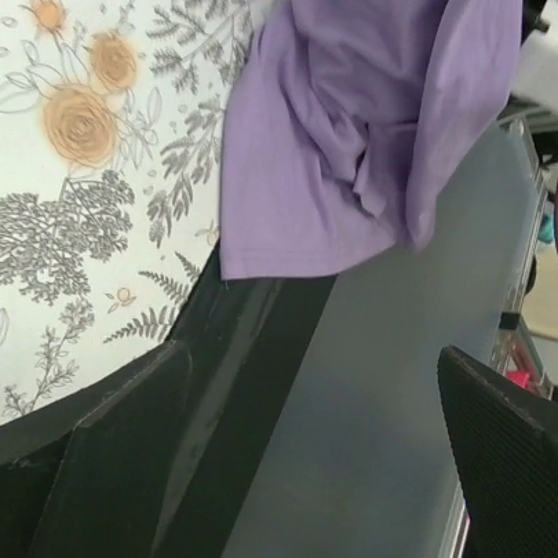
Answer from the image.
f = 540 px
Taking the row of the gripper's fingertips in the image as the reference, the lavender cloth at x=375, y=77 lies above it.
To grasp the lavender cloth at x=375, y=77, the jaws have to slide right.
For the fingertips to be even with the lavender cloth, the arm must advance 0.279 metres.
